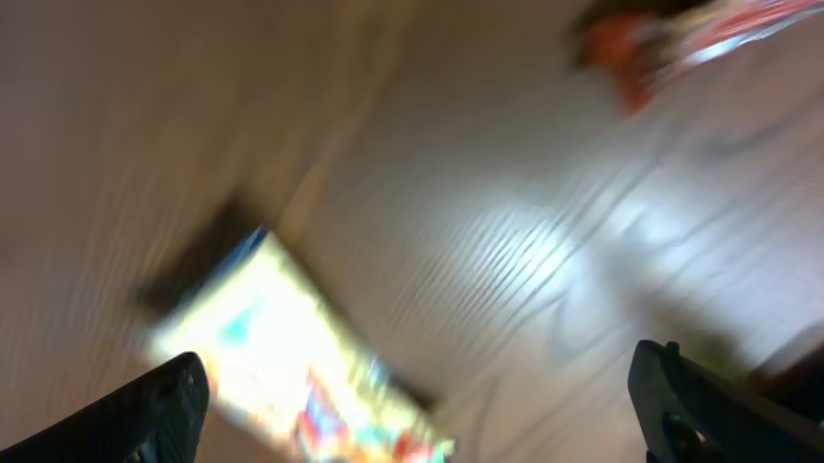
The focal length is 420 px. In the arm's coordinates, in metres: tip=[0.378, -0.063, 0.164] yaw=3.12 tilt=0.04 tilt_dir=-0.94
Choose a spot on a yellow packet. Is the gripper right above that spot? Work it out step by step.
Yellow packet: pixel (296, 360)
Spot straight below the gripper: (417, 175)
Gap right in the picture ≈ -0.077 m
Gap up in the picture ≈ -0.116 m
Picture right, in the arm's axes = (cos(yaw), sin(yaw)) = (cos(3.12), sin(3.12)) = (-1.000, 0.022)
Picture up, in the arm's axes = (-sin(yaw), cos(yaw)) = (-0.022, -1.000)
Move = gap right * picture right + gap up * picture up = -0.077 * (-1.000, 0.022) + (-0.116) * (-0.022, -1.000) = (0.080, 0.114) m
Target = tip + move = (0.378, -0.063) + (0.080, 0.114) = (0.458, 0.051) m
Distance to move = sqrt(0.080^2 + 0.114^2) = 0.139 m
Lined up (within 0.02 m)? 0.139 >= 0.02, so no
